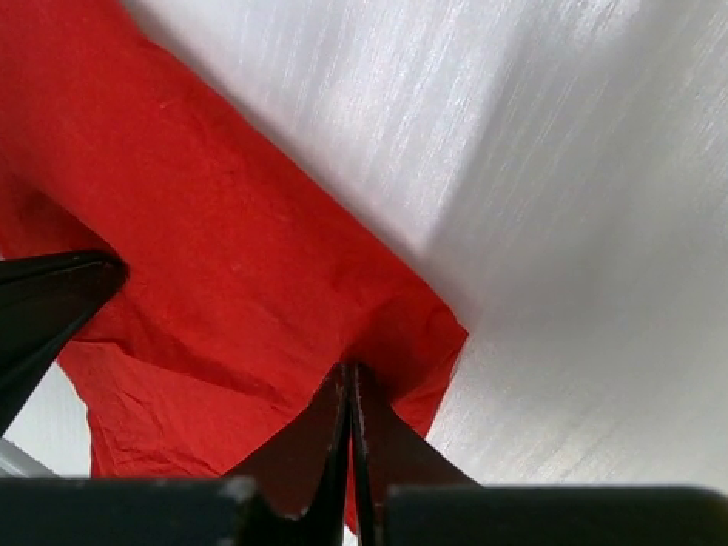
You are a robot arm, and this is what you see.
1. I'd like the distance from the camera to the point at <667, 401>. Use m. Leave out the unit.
0.130
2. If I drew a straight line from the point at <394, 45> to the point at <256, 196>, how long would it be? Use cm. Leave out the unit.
4.7
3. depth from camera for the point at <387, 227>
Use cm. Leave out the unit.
14.1
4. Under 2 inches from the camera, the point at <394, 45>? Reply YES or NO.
NO
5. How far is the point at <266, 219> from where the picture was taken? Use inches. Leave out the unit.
5.7
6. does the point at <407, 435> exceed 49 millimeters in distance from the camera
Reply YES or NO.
YES
